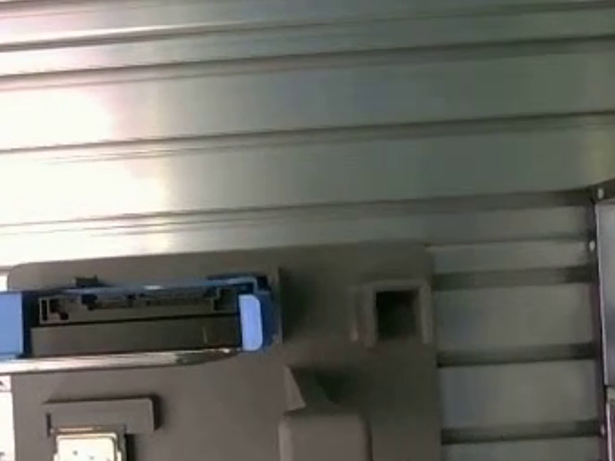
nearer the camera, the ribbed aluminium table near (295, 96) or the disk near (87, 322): The disk.
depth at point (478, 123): 0.384 m.
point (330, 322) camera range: 0.365 m.
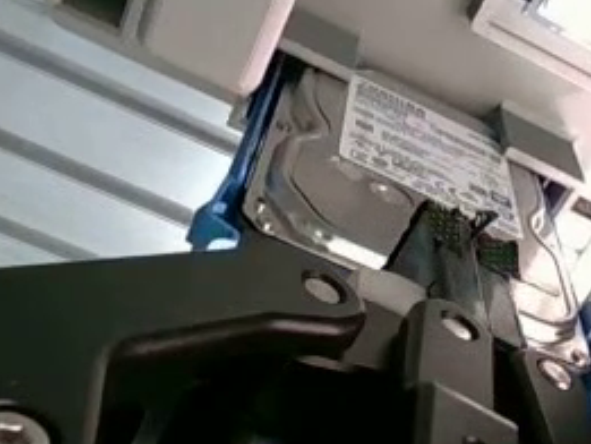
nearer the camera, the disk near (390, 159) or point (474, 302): Point (474, 302).
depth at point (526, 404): 0.116 m.
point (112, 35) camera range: 0.315 m.
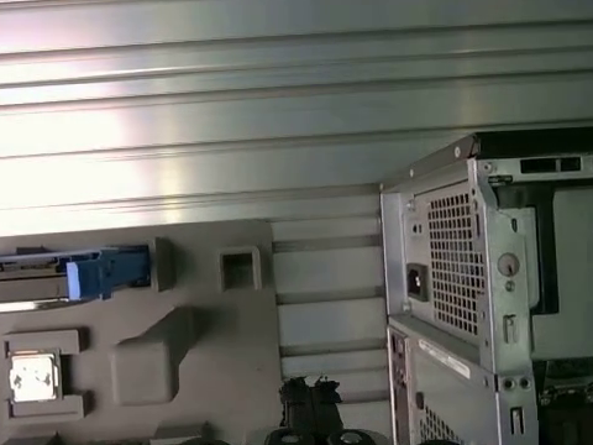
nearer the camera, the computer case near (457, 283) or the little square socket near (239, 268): The computer case.
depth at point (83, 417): 0.345 m.
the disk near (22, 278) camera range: 0.209 m.
